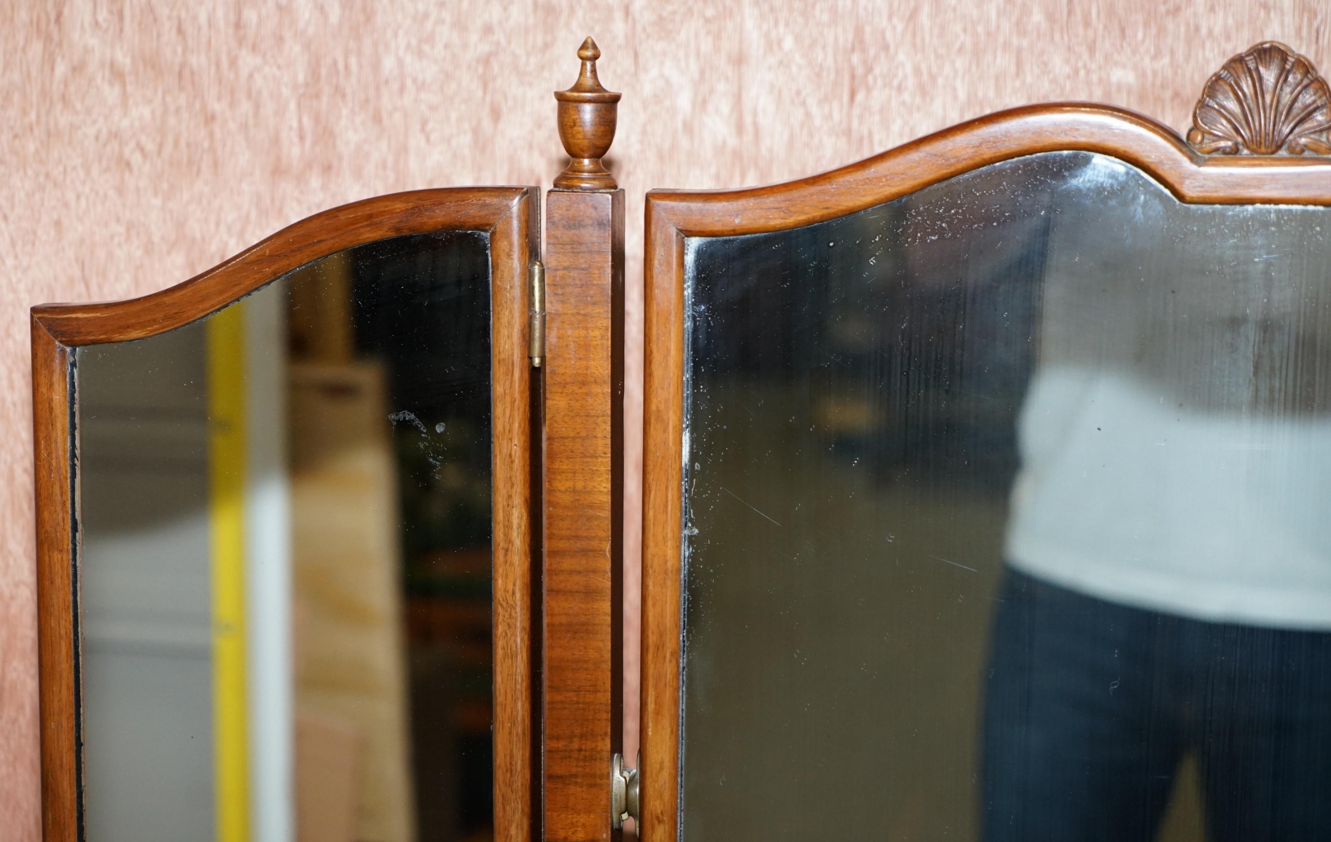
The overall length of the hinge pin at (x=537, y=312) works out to 1.7 in.
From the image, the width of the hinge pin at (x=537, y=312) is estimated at 0.3 in.
